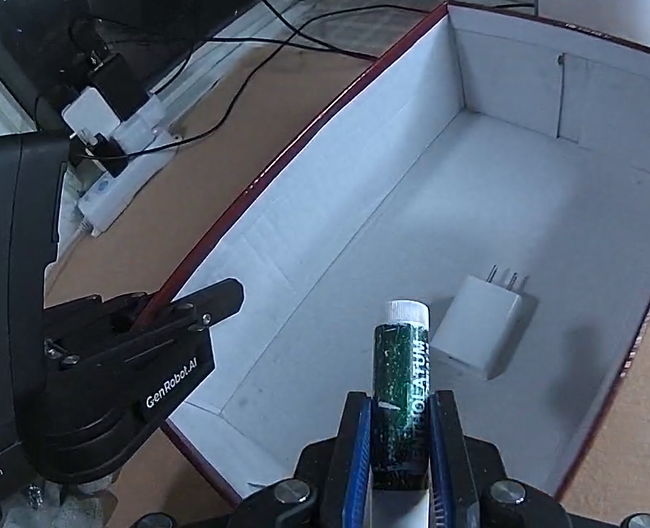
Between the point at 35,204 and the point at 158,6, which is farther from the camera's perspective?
the point at 158,6

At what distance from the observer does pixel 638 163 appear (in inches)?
10.21

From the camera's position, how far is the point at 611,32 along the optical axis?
0.878 ft

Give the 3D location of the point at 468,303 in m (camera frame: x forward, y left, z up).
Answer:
(0.235, -0.077, -0.021)

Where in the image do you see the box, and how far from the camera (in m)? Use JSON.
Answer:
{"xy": [567, 269], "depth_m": 0.246}

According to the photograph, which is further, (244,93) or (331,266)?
(244,93)

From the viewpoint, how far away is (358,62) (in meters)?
0.44

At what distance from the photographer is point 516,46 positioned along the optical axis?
258 mm

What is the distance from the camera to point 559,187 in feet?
0.91

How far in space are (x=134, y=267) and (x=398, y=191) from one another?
0.794 ft

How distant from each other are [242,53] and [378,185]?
35.2cm

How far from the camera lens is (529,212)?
276 millimetres

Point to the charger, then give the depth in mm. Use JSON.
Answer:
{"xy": [485, 334], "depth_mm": 223}

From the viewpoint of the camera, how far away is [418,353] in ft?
0.38

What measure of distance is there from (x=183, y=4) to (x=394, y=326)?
565mm

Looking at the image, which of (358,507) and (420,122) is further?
(420,122)

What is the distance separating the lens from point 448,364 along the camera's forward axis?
24.3cm

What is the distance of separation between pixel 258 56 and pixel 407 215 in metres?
0.34

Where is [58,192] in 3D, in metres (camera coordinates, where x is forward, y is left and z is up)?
(0.115, 0.079, 0.022)

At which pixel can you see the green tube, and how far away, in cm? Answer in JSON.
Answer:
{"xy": [401, 403], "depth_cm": 11.0}
